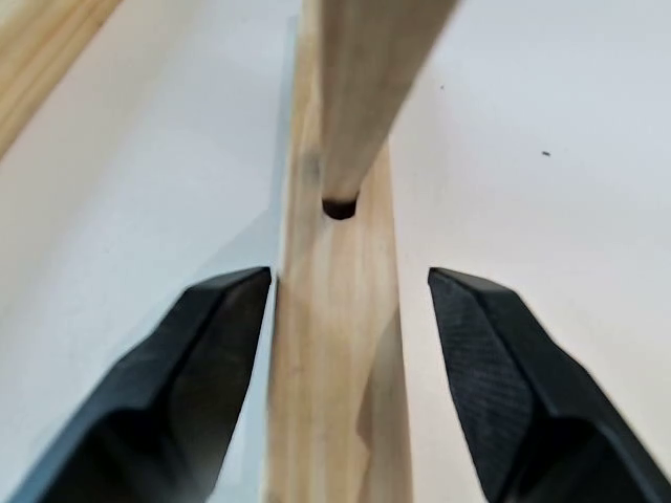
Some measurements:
How far does the camera sit from the spot at (63, 52)? Report lengths in cm. Format: JSON
=> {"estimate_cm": 12.0}
Estimate, in the real 3D scene, the distance from the leg at (336, 376) to the spot at (450, 347). Report lengths in cm. Format: JSON
=> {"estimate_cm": 3.3}
what is distance of the leg at (336, 376) to the camera
Report lengths in cm. Format: JSON
=> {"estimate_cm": 8.3}
How far is the spot at (43, 405) from me, looking through this camera? Report lengths in cm. Format: JSON
=> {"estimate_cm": 8.7}
